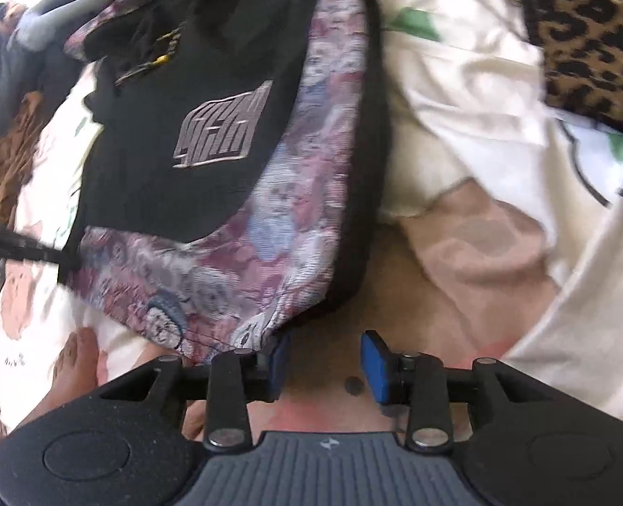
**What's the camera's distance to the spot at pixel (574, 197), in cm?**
13.7

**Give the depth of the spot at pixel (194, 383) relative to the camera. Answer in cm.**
8.4

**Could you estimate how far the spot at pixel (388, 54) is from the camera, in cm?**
21.2

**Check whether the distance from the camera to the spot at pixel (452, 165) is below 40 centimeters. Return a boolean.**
True

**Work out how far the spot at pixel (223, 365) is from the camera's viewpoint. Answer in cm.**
8.7

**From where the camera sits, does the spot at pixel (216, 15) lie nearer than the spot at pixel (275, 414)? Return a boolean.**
False

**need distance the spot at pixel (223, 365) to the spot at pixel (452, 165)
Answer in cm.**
15.1

